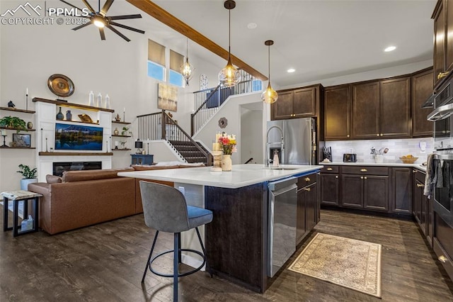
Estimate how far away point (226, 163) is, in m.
2.320
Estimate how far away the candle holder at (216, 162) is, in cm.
231.2
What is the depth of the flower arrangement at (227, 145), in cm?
226.4
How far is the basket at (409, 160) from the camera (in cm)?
402.3
